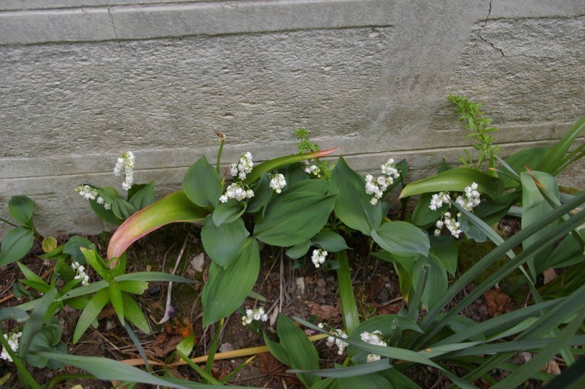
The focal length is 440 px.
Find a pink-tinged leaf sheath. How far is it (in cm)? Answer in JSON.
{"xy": [154, 220], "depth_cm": 59.7}
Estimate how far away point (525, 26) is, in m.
0.57
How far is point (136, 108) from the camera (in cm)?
59.1
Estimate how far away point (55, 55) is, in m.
0.52
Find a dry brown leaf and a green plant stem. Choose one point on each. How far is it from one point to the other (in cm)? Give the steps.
Dry brown leaf: at (325, 311), depth ≈ 66.5 cm
Green plant stem: at (347, 293), depth ≈ 63.1 cm
Offset across the image ≈ 4.5 cm
Depth offset = 66.5 − 63.1 = 3.4 cm
Straight-line distance = √(offset across the image² + depth offset²) = √(4.5² + 3.4²) = 5.6 cm
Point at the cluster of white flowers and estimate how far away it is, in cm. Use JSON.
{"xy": [381, 181], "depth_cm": 60.7}
